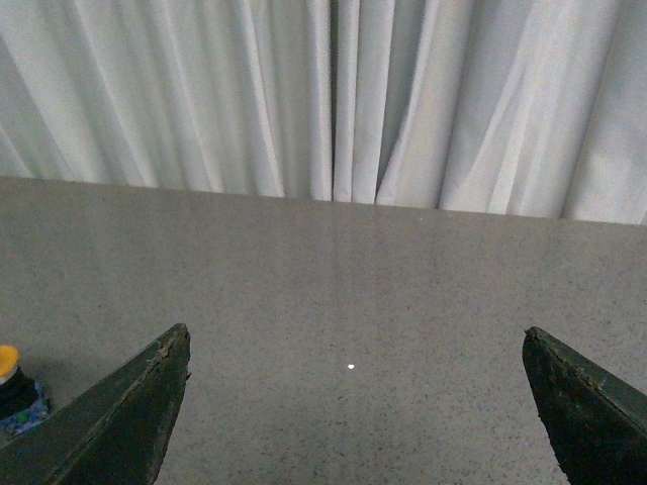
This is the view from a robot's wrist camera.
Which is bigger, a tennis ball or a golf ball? A tennis ball is bigger than a golf ball.
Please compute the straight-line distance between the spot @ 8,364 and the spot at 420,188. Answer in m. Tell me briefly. It's about 0.568 m.
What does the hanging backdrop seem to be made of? It seems to be made of fabric.
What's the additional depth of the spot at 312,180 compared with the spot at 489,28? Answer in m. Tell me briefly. 0.205 m farther.
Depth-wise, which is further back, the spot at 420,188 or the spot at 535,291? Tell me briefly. The spot at 420,188, by depth.
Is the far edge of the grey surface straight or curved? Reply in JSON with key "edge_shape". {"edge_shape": "straight"}
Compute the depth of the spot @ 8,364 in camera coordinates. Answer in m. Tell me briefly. Roughly 0.313 m from the viewpoint.
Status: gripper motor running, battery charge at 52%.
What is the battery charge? The battery charge is 52%.
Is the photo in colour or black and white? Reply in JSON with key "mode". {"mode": "colour"}
